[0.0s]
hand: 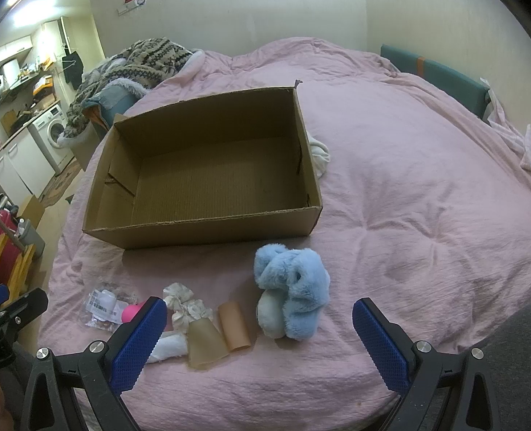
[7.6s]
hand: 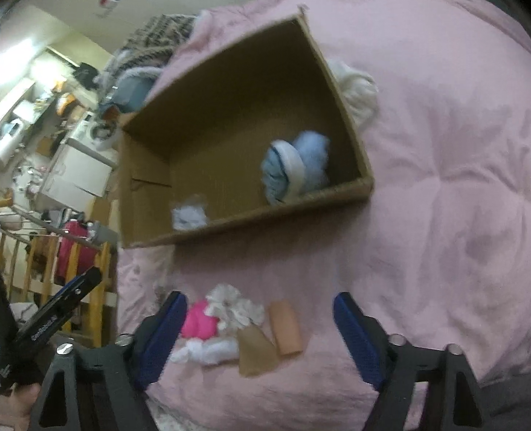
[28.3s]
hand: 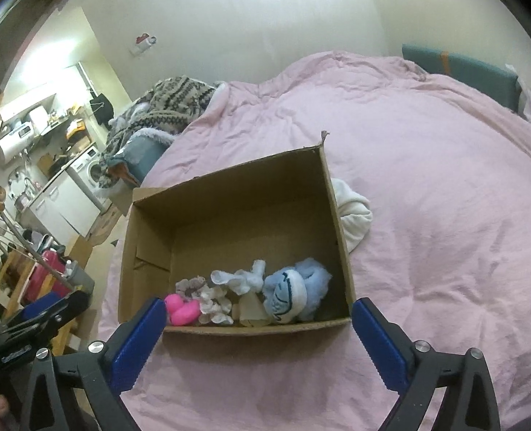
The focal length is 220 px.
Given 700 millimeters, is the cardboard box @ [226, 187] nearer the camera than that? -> Yes
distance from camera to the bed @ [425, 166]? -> 359 millimeters
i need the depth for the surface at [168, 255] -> 361 millimeters
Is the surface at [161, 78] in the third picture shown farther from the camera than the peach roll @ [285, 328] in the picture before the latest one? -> Yes
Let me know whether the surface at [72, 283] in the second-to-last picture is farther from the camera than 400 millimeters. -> No
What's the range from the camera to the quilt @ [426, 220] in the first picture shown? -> 264 millimeters
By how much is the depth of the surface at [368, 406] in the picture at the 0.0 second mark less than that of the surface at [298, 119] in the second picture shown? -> 129 millimeters
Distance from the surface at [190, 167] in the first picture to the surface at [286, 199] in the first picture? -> 168 millimeters
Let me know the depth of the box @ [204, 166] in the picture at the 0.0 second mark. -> 350 millimeters
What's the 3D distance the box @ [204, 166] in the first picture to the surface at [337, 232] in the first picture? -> 229 millimeters
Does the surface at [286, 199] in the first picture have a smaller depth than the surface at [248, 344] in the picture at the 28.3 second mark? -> No
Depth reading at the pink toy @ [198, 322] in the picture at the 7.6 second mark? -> 211 millimeters
